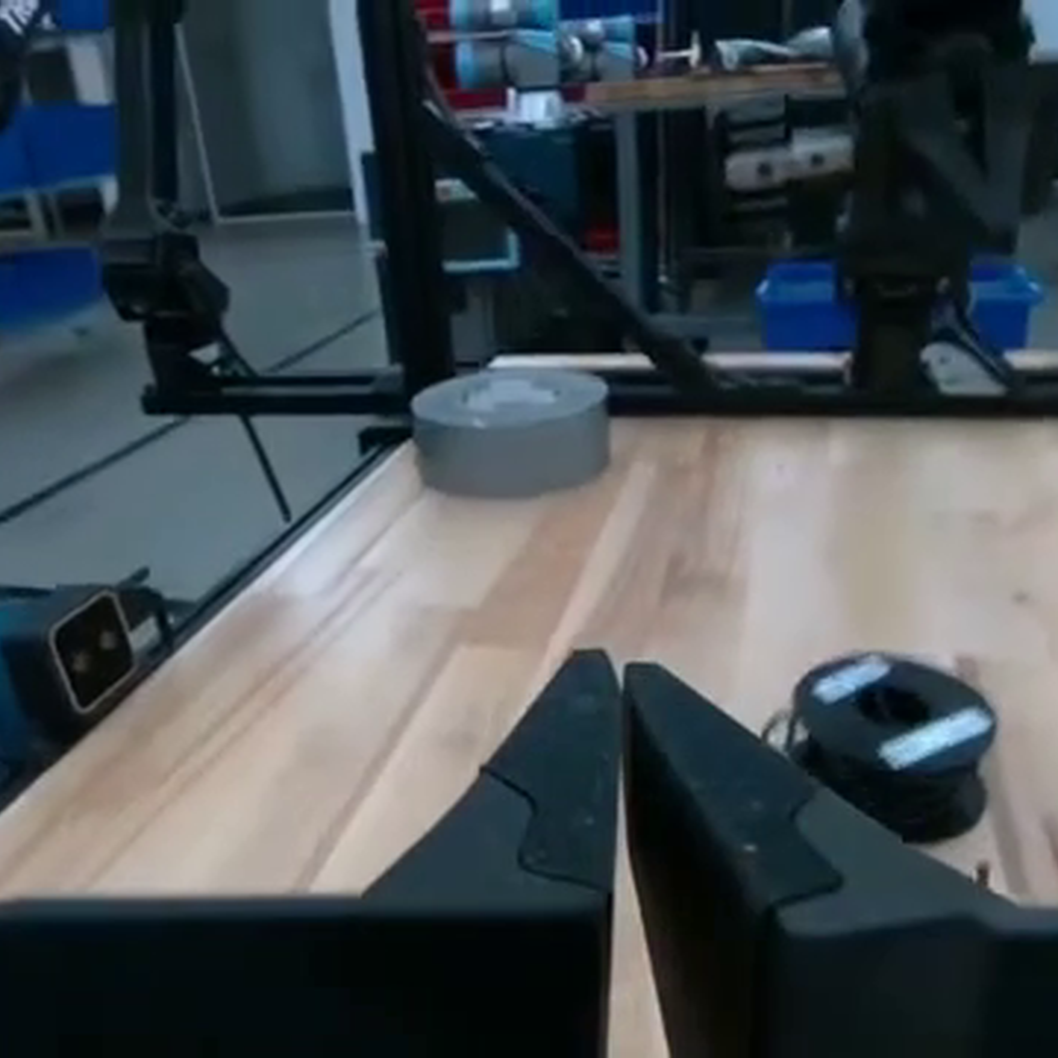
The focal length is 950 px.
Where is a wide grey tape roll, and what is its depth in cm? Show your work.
Location: (509, 424)
Edges: (415, 433), (606, 433)
Size in the image = 606 - 415 = 191 px
Real size ~ 12.7 cm
Distance from the camera = focal length * real size / size in the image = 950 * 12.7 / 191 = 63.2 cm
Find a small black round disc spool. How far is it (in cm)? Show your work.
Location: (894, 724)
Edges: (808, 674), (985, 795)
Size in the image = sqrt((985 - 808)**2 + (795 - 674)**2) = 214 px
Real size ~ 7.2 cm
Distance from the camera = focal length * real size / size in the image = 950 * 7.2 / 214 = 32.0 cm
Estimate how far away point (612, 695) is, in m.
0.09
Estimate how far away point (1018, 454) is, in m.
0.62
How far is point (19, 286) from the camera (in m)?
4.12
